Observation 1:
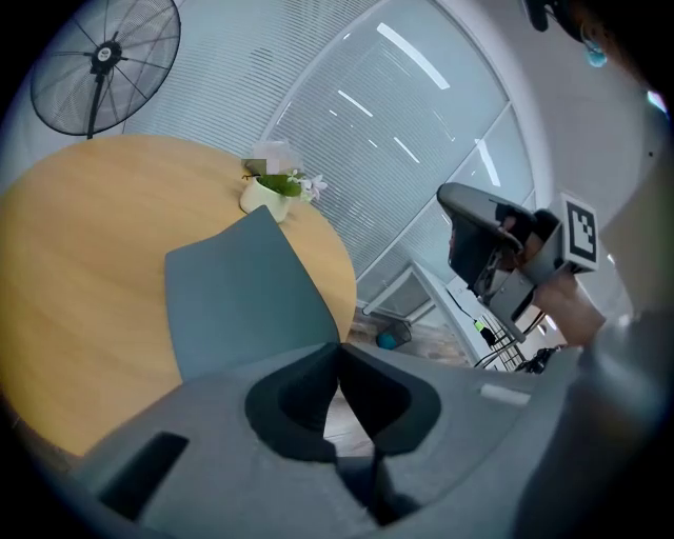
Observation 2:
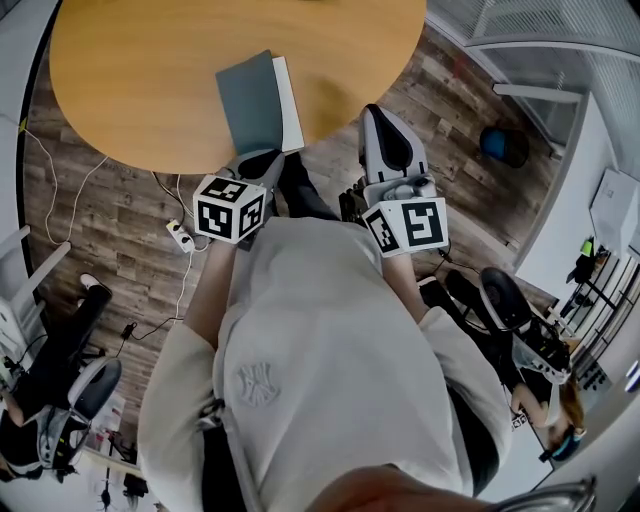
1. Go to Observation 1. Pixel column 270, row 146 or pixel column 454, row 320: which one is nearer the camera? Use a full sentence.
Of pixel column 270, row 146 and pixel column 454, row 320, the one in front from the camera's view is pixel column 270, row 146.
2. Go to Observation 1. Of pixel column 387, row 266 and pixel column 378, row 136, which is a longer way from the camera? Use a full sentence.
Between pixel column 387, row 266 and pixel column 378, row 136, the greater distance from the camera belongs to pixel column 387, row 266.
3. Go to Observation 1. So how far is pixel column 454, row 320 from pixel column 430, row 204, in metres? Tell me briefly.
Straight-line distance, pixel column 454, row 320 to pixel column 430, row 204: 0.841m.
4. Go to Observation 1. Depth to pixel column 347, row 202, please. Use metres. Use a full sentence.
Seen from the camera, pixel column 347, row 202 lies at a depth of 0.988m.
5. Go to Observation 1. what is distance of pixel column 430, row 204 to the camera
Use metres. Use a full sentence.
As far as I can tell, pixel column 430, row 204 is 1.067m from the camera.
